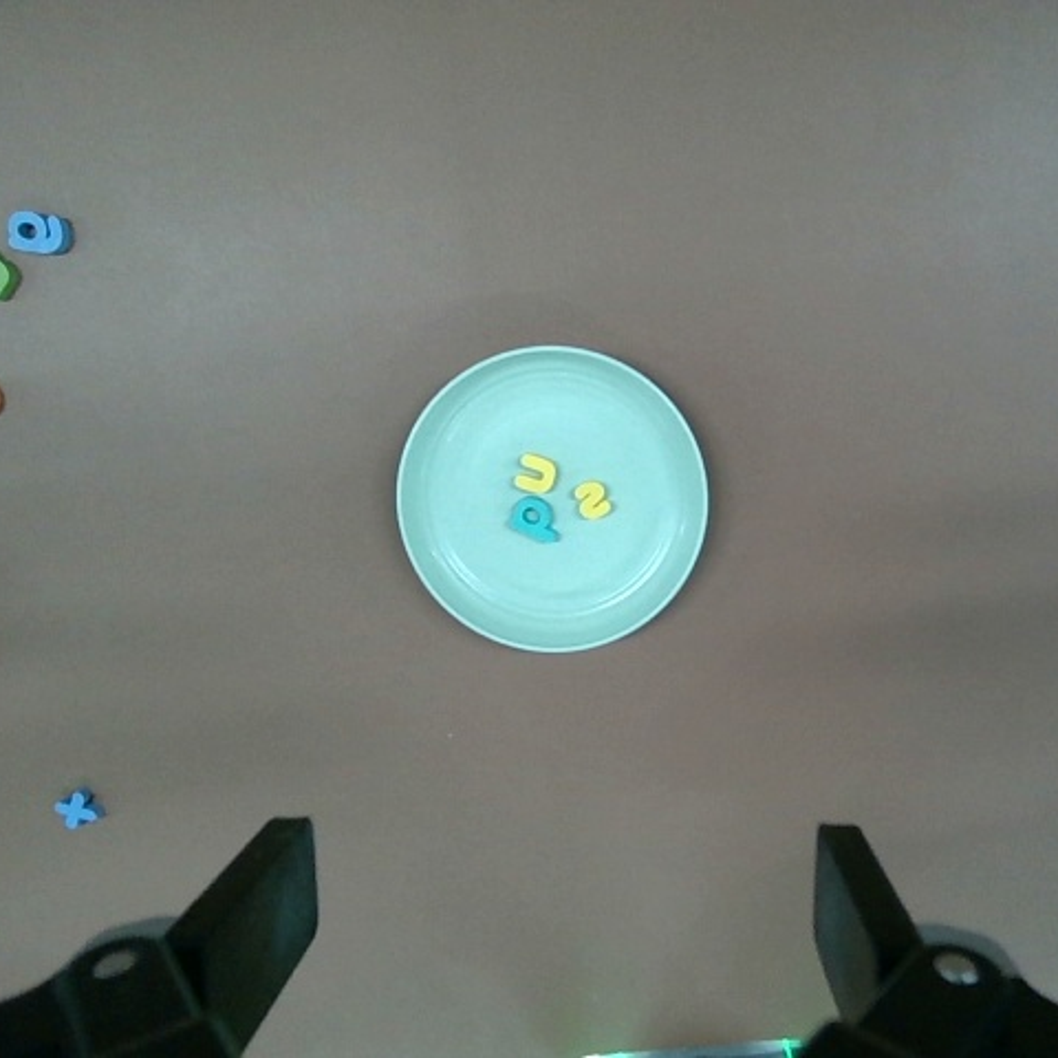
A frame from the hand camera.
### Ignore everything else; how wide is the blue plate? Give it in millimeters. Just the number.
198

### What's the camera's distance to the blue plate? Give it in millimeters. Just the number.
573

